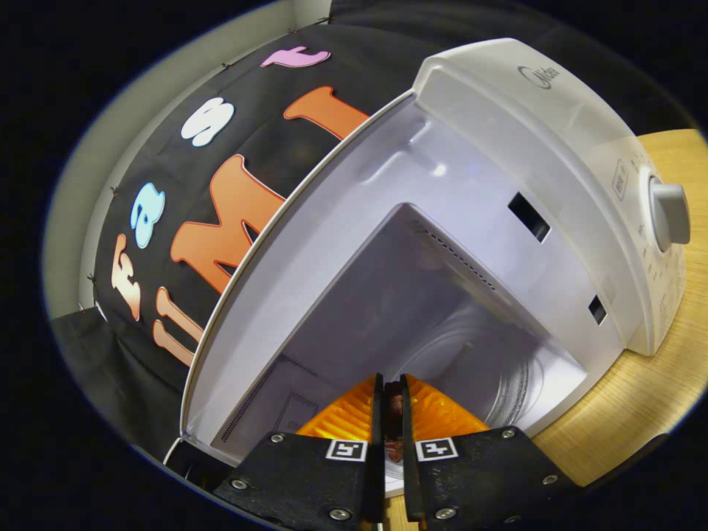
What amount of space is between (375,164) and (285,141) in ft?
1.812

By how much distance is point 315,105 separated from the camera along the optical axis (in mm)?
468

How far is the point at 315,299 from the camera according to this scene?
0.069m

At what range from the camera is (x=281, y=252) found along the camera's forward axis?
0.219ft

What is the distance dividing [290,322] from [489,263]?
0.212 feet

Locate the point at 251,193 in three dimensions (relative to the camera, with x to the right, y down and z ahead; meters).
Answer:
(-0.248, -0.190, 0.499)

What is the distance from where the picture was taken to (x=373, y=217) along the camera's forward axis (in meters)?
0.063

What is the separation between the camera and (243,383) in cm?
7.5

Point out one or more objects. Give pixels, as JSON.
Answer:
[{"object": "glass turntable", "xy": [497, 368]}, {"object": "microwave oven", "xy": [476, 214]}, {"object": "control dial", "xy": [668, 215]}]

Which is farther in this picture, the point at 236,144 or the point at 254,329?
the point at 236,144

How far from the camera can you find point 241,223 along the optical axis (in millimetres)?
508

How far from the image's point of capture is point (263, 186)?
1.622 ft

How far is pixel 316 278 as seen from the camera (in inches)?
2.65

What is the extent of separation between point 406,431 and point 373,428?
1.4 centimetres

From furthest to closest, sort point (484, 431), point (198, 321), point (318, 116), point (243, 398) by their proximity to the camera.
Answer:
point (198, 321) → point (318, 116) → point (243, 398) → point (484, 431)

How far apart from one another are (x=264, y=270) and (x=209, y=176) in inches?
25.00

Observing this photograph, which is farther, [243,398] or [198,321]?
[198,321]

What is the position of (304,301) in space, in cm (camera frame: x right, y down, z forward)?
(-1.5, 1.2, 6.9)
